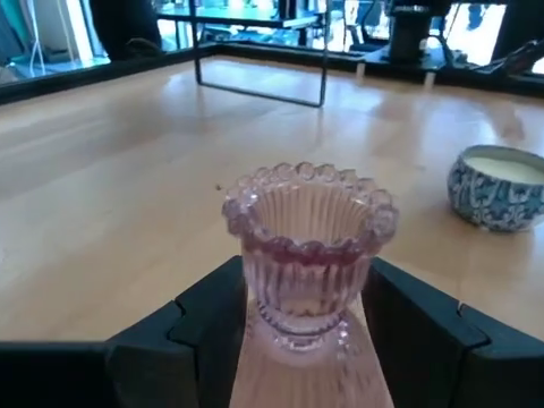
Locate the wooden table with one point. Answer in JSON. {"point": [75, 193]}
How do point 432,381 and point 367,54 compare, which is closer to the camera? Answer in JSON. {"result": "point 432,381"}
